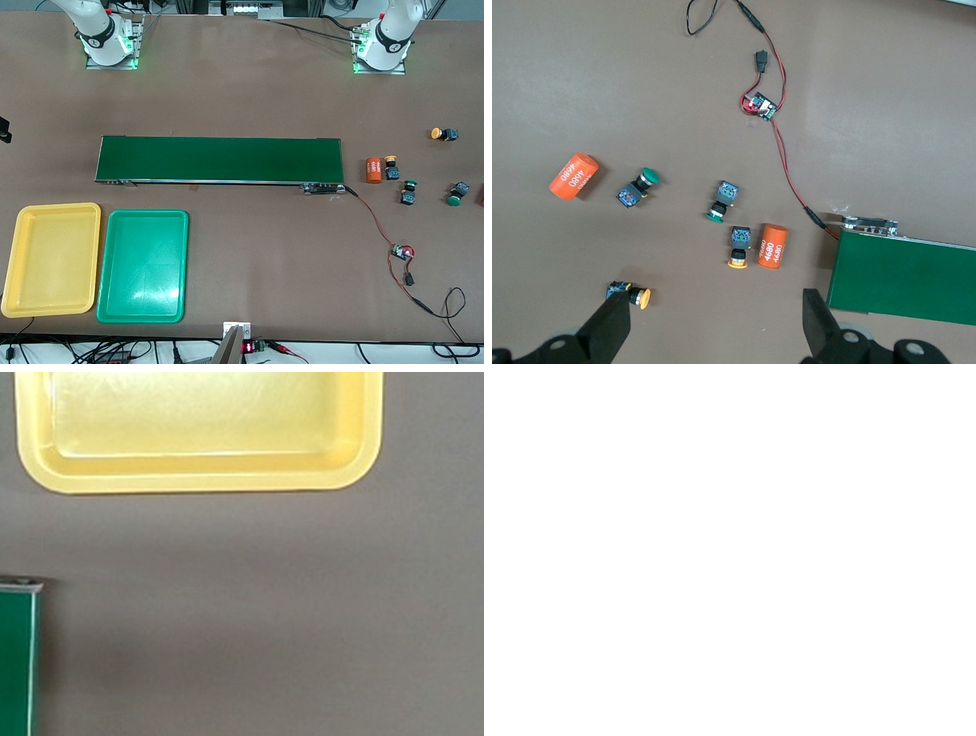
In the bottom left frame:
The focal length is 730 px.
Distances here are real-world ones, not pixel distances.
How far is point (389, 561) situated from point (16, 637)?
0.294 metres

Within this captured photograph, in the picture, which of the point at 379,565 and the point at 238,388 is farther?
the point at 379,565

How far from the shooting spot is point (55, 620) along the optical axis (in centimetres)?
56.3

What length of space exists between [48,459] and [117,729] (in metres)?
0.225

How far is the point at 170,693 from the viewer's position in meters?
0.588

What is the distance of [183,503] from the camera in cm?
56.3

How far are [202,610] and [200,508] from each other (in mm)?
81

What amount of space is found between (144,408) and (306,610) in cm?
20.3

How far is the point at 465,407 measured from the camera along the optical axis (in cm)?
58.2

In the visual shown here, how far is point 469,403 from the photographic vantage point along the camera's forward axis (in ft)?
1.910

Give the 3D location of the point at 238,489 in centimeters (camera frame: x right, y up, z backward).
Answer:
(-0.4, 4.7, -54.3)

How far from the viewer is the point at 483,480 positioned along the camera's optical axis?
23.42 inches

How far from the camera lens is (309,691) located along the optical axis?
60.5 cm

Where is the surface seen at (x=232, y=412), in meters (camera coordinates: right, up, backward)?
(-0.008, 0.107, -0.555)

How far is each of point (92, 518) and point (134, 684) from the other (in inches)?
5.42

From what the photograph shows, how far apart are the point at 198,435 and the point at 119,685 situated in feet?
0.683

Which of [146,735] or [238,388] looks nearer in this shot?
[238,388]

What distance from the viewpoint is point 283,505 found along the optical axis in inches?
22.61

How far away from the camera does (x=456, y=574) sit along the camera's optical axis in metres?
0.605

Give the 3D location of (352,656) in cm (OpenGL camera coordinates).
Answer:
(8.7, -8.2, -60.5)
